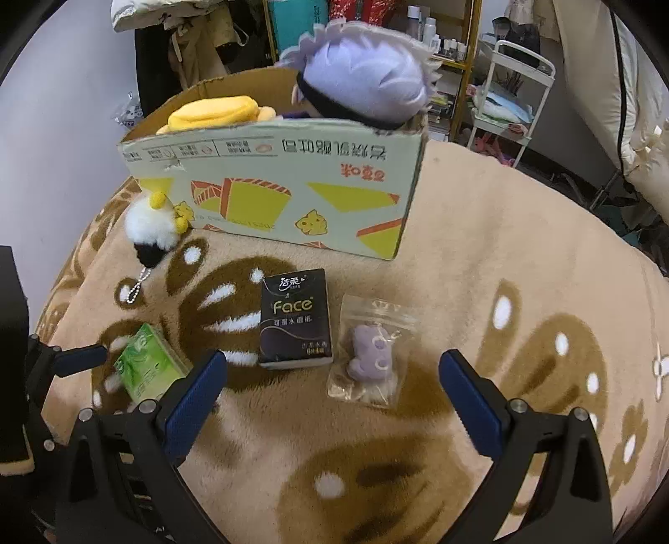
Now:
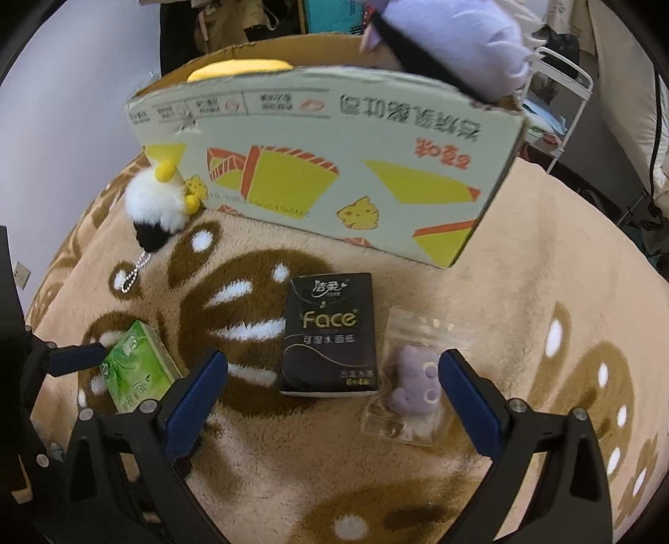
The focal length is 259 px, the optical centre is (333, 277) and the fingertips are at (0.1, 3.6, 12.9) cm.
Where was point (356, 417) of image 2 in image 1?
[322, 384]
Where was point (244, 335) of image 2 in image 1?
[231, 327]
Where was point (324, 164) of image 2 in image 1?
[279, 188]
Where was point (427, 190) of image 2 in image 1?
[357, 200]
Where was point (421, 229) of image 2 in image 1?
[362, 230]
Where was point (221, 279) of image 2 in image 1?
[210, 285]
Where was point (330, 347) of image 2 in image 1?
[293, 326]
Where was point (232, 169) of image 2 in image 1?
[211, 196]
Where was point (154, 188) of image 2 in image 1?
[149, 214]
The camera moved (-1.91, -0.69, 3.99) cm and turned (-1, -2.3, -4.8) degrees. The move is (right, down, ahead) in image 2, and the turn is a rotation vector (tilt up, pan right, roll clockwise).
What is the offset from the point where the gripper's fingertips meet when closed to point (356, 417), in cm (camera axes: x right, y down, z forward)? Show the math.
Same point in image 1: (322, 384)
Lens distortion: too large to triangulate
Depth ~ 12.5 cm
Right of the camera ~ 1.2 cm
Down from the camera ~ 7.6 cm
From the fingertips = (right, down, depth) - fingertips = (1.2, 7.6, 12.5) - (0.1, 3.6, 12.9) = (1.1, 4.0, -0.4) cm
Between the fingers? no
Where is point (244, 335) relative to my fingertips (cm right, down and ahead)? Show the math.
Same point in image 1: (231, 327)
Lens distortion: small
With the camera's turn undone = (231, 327) rotated by (1, 2.3, 4.8) degrees = (240, 314)
Disparity in y = 314 - 335 = -21 px
Pixels from centre = 314 - 277 = 37 px
Depth = (focal length * move down - pixels from centre * move ahead) / disparity = (259 * (-0.69) - 37 * 3.99) / (-21) = (-178.71 - 147.63) / (-21) = -326.34 / (-21) = 15.5 cm
Right of the camera ~ -5.7 cm
Down from the camera ~ 3.7 cm
From the fingertips = (right, down, depth) - fingertips = (-5.7, 3.7, 15.5) - (0.1, 3.6, 12.9) = (-5.8, 0.1, 2.6) cm
Between the fingers? no
